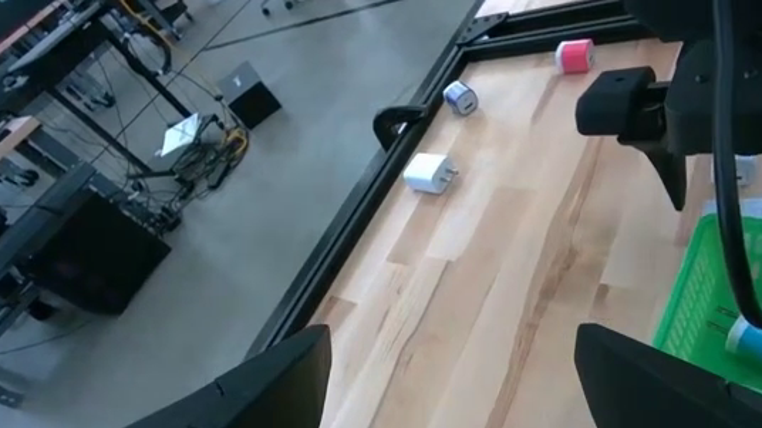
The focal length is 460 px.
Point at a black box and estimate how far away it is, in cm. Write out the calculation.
Position in the image: (249, 98)
Opposite edges: (230, 109), (263, 84)
Size in the image = sqrt((263 - 230)**2 + (109 - 84)**2) = 41 px
Physical size ~ 27.7 cm
Depth = focal length * physical size / size in the image = 460 * 27.7 / 41 = 310.8 cm
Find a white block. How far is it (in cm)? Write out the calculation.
Position in the image: (430, 172)
Opposite edges: (416, 190), (443, 155)
Size in the image = sqrt((443 - 416)**2 + (190 - 155)**2) = 44 px
Physical size ~ 4.9 cm
Depth = focal length * physical size / size in the image = 460 * 4.9 / 44 = 51.2 cm
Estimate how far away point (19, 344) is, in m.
2.835
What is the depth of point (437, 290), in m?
0.439
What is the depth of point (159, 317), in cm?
230.1
